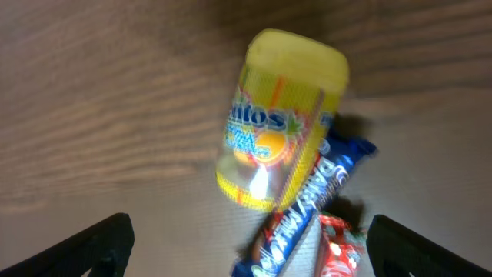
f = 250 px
Are the gripper fingertips closer than 200 mm to the blue packet at (342, 151)? Answer yes or no.
Yes

